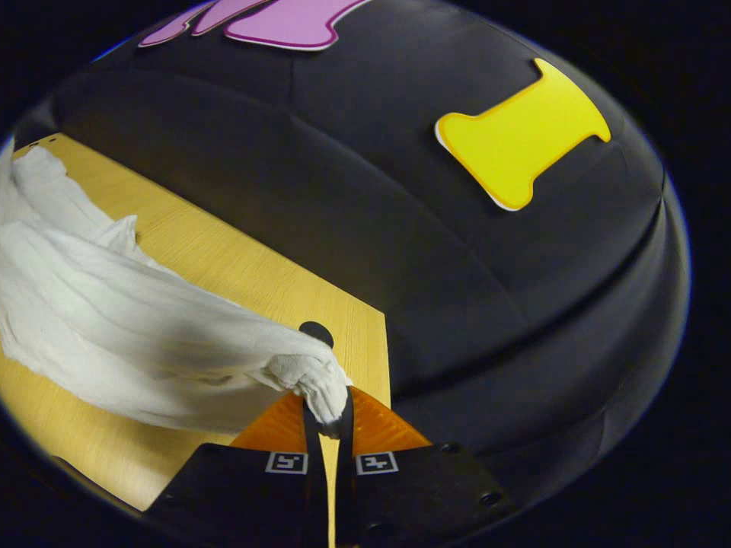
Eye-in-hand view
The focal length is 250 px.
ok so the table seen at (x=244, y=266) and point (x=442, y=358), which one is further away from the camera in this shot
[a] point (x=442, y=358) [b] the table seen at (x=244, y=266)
[a]
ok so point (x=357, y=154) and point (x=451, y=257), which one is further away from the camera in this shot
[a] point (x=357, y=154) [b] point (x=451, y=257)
[b]
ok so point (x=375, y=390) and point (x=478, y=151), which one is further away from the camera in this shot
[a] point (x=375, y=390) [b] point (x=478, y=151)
[a]
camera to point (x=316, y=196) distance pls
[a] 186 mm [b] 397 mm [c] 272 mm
[b]
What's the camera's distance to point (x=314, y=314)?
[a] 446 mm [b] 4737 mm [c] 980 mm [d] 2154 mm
[a]
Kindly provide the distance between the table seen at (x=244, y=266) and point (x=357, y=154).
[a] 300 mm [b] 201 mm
[a]
